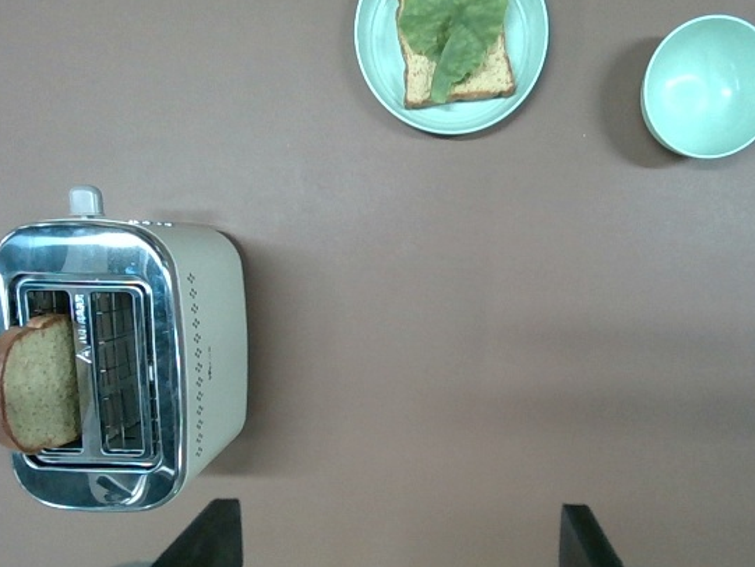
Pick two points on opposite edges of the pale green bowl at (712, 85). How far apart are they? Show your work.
Physical span ≈ 13.4 cm
Opposite edges: (711, 16), (711, 157)
Apparent span = 157 − 16 = 141 px
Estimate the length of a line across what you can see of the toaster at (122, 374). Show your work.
Physical span ≈ 25.0 cm
Opposite edges: (115, 221), (129, 509)
Apparent span = √((129 − 115)² + (509 − 221)²) = 288 px
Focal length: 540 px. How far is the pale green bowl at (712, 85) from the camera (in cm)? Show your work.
Depth = focal length × physical span / apparent span = 540 × 13.4 / 141 = 51.3 cm
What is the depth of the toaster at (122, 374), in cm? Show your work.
Depth = focal length × physical span / apparent span = 540 × 25.0 / 288 = 46.9 cm
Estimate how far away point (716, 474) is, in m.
0.648
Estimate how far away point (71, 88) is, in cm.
57.9
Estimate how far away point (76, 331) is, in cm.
44.0
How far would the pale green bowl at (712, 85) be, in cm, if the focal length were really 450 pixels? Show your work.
Depth = focal length × physical span / apparent span = 450 × 13.4 / 141 = 42.8 cm
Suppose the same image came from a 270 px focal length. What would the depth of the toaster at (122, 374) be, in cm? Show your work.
Depth = focal length × physical span / apparent span = 270 × 25.0 / 288 = 23.4 cm
